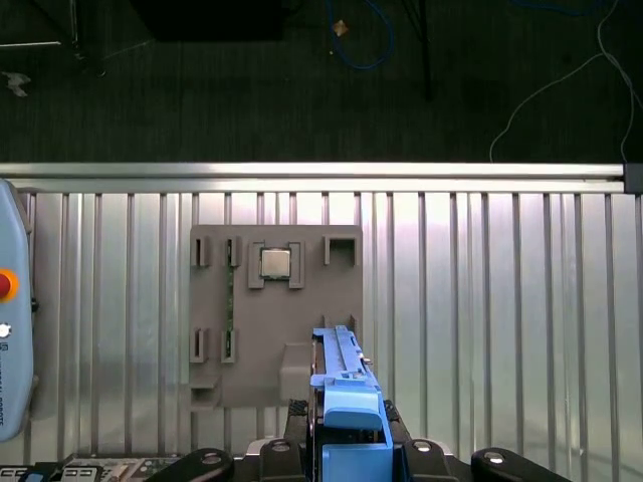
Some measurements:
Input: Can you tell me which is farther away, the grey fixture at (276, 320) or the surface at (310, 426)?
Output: The grey fixture at (276, 320), it's more distant.
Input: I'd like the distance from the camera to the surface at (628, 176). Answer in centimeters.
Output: Estimated at 49.6cm.
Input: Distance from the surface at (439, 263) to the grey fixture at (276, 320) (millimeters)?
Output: Looks like 210mm.
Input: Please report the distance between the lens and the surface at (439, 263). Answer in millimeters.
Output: Roughly 490mm from the viewpoint.
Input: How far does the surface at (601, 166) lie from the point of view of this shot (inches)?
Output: 19.6in or so.
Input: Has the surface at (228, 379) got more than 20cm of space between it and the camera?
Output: Yes
